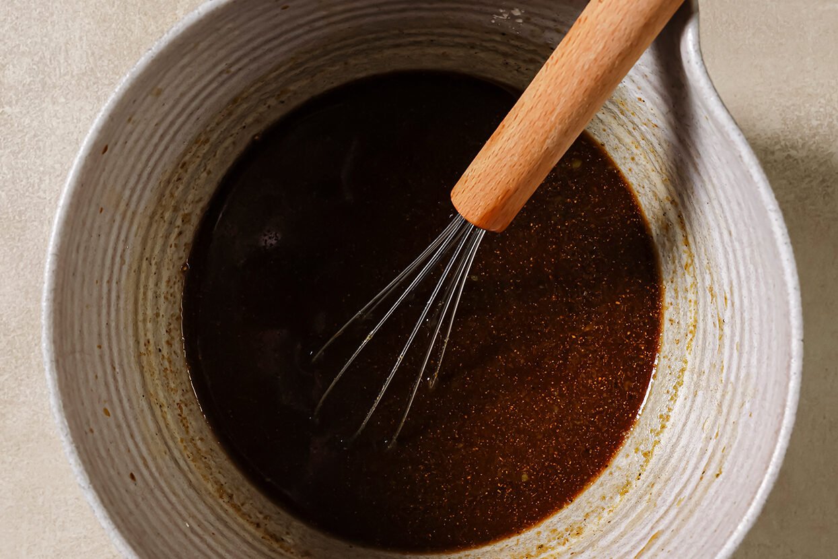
Prompt: Planning a pinch grasp: is the dark brown sauce narrower than the 400 mm finger gap? Answer yes or no.
Response: Yes.

Prompt: Camera-to-dark brown sauce range, in millimetres?
Response: About 405 mm.

